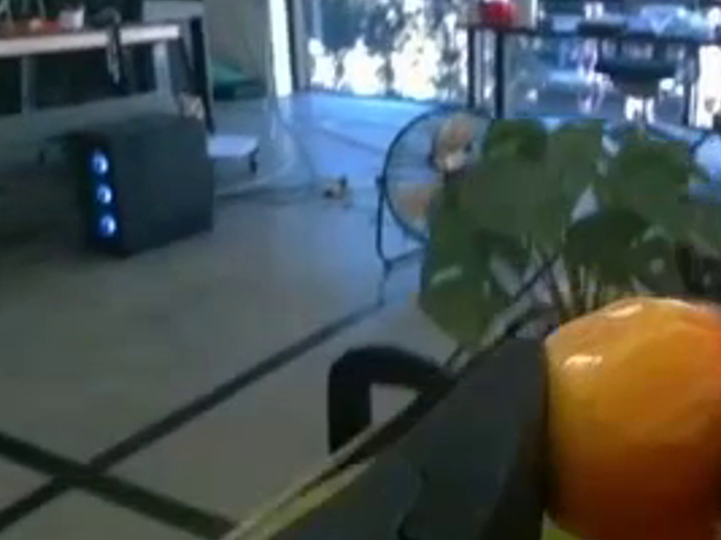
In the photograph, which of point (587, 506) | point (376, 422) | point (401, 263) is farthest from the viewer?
point (401, 263)

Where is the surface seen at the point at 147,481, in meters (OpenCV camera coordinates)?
(-0.440, 0.454, 2.060)

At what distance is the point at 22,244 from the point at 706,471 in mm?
3816

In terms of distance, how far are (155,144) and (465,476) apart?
3.402 metres

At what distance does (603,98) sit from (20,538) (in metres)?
2.808

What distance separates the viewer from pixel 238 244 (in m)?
3.533

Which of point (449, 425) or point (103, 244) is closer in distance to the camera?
point (449, 425)

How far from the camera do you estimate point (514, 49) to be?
13.057 ft

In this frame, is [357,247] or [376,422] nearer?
[376,422]

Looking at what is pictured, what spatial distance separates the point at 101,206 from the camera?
332.4 cm

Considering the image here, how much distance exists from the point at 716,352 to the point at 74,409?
7.997 feet

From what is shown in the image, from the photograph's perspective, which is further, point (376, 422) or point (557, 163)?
point (376, 422)

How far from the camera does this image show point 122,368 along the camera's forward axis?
102.01 inches

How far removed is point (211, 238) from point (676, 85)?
6.530ft

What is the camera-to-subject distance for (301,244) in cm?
348.4

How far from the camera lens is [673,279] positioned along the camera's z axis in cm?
47.2

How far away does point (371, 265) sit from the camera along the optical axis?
3.211 meters

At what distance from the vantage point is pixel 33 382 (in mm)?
2564

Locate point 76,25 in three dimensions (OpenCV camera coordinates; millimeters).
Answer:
(-961, -859, 3305)

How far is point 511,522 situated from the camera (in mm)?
73

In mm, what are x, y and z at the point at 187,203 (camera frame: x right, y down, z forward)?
(-625, -255, 3525)

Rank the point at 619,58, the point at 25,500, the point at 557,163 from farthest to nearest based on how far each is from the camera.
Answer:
the point at 619,58
the point at 25,500
the point at 557,163

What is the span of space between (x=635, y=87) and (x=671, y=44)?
242 millimetres
